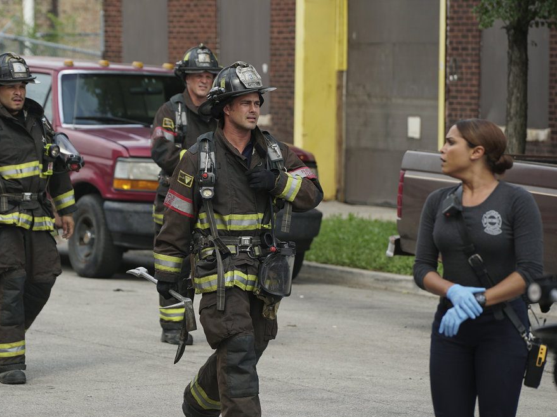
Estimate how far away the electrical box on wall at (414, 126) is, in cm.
3287.5
